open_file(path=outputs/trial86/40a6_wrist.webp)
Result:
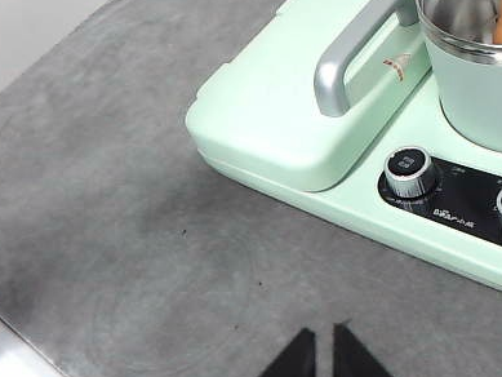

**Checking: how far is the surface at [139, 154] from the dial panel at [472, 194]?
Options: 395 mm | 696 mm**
395 mm

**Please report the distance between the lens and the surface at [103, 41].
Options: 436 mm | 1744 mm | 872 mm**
872 mm

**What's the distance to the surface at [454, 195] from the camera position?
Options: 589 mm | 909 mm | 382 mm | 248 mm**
382 mm

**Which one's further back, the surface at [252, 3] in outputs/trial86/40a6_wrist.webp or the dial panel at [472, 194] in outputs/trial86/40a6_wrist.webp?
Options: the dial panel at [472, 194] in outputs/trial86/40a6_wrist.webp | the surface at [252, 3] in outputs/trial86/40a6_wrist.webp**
the surface at [252, 3] in outputs/trial86/40a6_wrist.webp

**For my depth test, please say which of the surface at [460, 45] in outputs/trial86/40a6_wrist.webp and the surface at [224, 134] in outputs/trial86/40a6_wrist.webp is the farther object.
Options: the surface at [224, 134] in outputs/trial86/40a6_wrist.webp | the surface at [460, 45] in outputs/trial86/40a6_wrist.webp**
the surface at [224, 134] in outputs/trial86/40a6_wrist.webp

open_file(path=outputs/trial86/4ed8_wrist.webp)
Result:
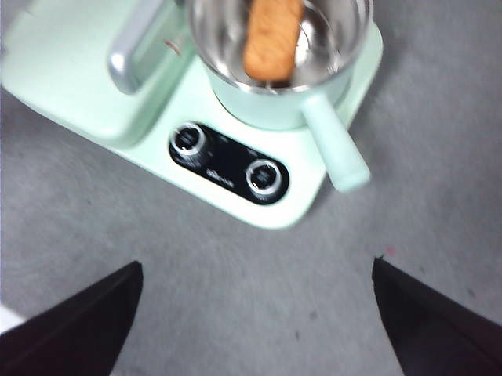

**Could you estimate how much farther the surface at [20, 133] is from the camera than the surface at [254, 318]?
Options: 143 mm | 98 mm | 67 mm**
67 mm

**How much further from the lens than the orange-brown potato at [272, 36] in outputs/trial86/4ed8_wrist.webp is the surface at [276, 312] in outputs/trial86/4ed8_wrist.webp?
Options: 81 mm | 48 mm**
81 mm

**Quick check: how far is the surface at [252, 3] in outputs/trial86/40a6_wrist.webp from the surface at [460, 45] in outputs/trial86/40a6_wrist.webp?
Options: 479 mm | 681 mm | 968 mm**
479 mm

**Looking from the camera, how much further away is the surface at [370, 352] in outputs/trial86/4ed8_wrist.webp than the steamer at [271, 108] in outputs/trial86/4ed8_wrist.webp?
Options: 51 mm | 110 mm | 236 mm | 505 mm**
51 mm

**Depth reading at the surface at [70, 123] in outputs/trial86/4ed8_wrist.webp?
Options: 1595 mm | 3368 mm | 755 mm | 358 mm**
358 mm

